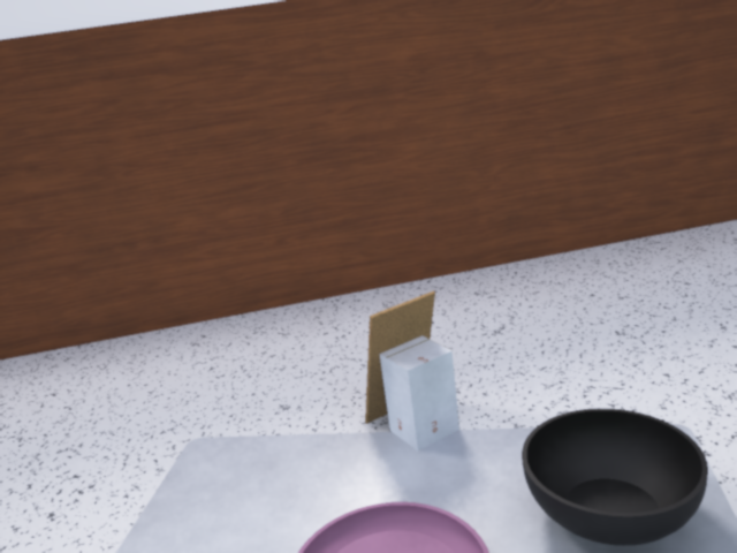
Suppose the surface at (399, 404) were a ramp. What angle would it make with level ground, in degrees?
Approx. 90 degrees
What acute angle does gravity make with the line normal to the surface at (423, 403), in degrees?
Approx. 90 degrees
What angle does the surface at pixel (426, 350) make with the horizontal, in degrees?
Approx. 0 degrees
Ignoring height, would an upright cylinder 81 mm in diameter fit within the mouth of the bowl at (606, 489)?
Yes
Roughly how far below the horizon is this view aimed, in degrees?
Approx. 21 degrees
